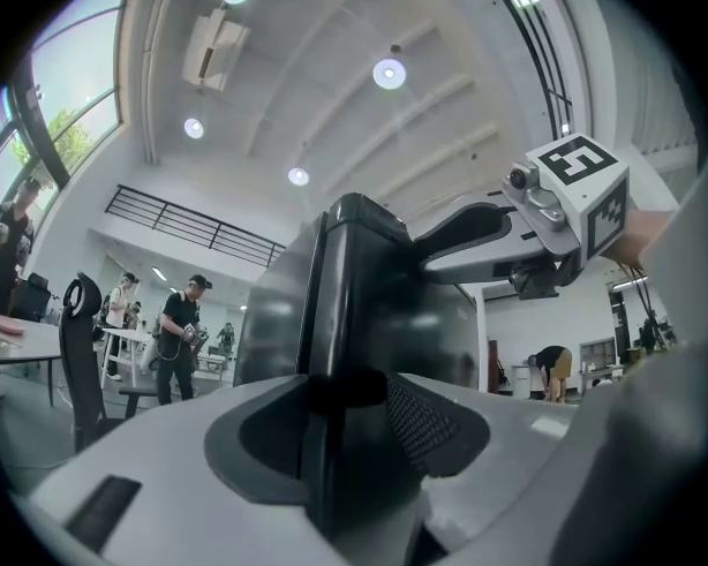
The point at (351, 326) nearer to the lens than the point at (280, 248)?
Yes.
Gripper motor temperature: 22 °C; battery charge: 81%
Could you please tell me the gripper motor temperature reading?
The gripper motor temperature is 22 °C.
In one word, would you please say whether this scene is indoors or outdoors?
Indoors
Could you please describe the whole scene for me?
A wide fisheye view shows a gripper's jaws around the edge of a tall, glossy black object, with another gripper device carrying black-and-white square markers at the upper right. Behind them is a bright, high-ceilinged room with white walls, round ceiling lights, large windows and a black upper railing. Several people are standing or bending over in the background near tables.
